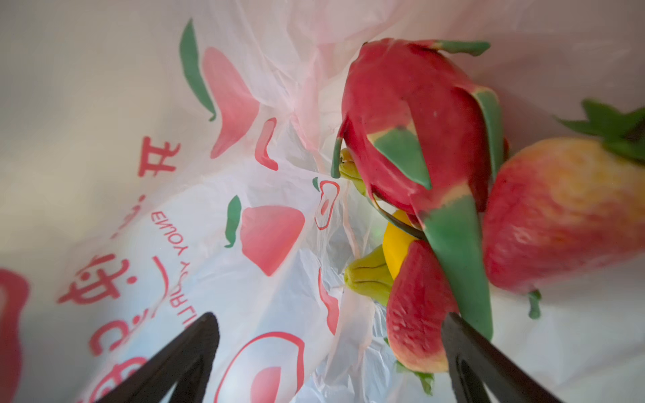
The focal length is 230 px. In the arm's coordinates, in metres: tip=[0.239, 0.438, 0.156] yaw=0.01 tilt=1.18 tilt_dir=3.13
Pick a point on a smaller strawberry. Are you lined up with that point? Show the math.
Smaller strawberry: at (418, 306)
Spot straight below the gripper: (474, 264)
Error right in the image ≈ -0.007 m
Error up in the image ≈ -0.027 m
Image right, in the arm's axes = (cos(yaw), sin(yaw)) = (cos(0.01), sin(0.01)) = (1.000, 0.010)
Image up, in the arm's axes = (-sin(yaw), cos(yaw)) = (-0.010, 1.000)
Move = error right · image right + error up · image up = -0.007 · (1.000, 0.010) + (-0.027) · (-0.010, 1.000) = (-0.007, -0.027) m
Target = tip + move = (0.239, 0.438) + (-0.007, -0.027) = (0.232, 0.411) m
Distance to move = √((-0.007)² + (-0.027)²) = 0.028 m
Lined up (within 0.02 m)? 0.028 ≥ 0.02, so no
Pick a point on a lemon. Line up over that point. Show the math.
Lemon: at (395, 244)
Spot straight below the gripper: (474, 264)
Error right in the image ≈ -0.064 m
Error up in the image ≈ -0.032 m (measured in the arm's xy plane; from this camera angle, the point appears above the landing spot)
Image right, in the arm's axes = (cos(yaw), sin(yaw)) = (cos(0.01), sin(0.01)) = (1.000, 0.010)
Image up, in the arm's axes = (-sin(yaw), cos(yaw)) = (-0.010, 1.000)
Move = error right · image right + error up · image up = -0.064 · (1.000, 0.010) + (-0.032) · (-0.010, 1.000) = (-0.064, -0.033) m
Target = tip + move = (0.239, 0.438) + (-0.064, -0.033) = (0.175, 0.405) m
Distance to move = √((-0.064)² + (-0.033)²) = 0.072 m
Already lined up (within 0.02 m)? 0.072 ≥ 0.02, so no
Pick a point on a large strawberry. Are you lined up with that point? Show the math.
Large strawberry: at (558, 216)
Spot straight below the gripper: (474, 264)
Error right in the image ≈ 0.024 m
Error up in the image ≈ 0.042 m
Image right, in the arm's axes = (cos(yaw), sin(yaw)) = (cos(0.01), sin(0.01)) = (1.000, 0.010)
Image up, in the arm's axes = (-sin(yaw), cos(yaw)) = (-0.010, 1.000)
Move = error right · image right + error up · image up = 0.024 · (1.000, 0.010) + 0.042 · (-0.010, 1.000) = (0.024, 0.042) m
Target = tip + move = (0.239, 0.438) + (0.024, 0.042) = (0.263, 0.480) m
Distance to move = √(0.024² + 0.042²) = 0.048 m
Lined up (within 0.02 m)? 0.048 ≥ 0.02, so no
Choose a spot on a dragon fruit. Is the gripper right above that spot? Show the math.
Dragon fruit: at (418, 139)
Spot straight below the gripper: (474, 264)
Error right in the image ≈ -0.033 m
Error up in the image ≈ 0.060 m
Image right, in the arm's axes = (cos(yaw), sin(yaw)) = (cos(0.01), sin(0.01)) = (1.000, 0.010)
Image up, in the arm's axes = (-sin(yaw), cos(yaw)) = (-0.010, 1.000)
Move = error right · image right + error up · image up = -0.033 · (1.000, 0.010) + 0.060 · (-0.010, 1.000) = (-0.034, 0.060) m
Target = tip + move = (0.239, 0.438) + (-0.034, 0.060) = (0.205, 0.498) m
Distance to move = √((-0.034)² + 0.060²) = 0.069 m
Lined up (within 0.02 m)? 0.069 ≥ 0.02, so no
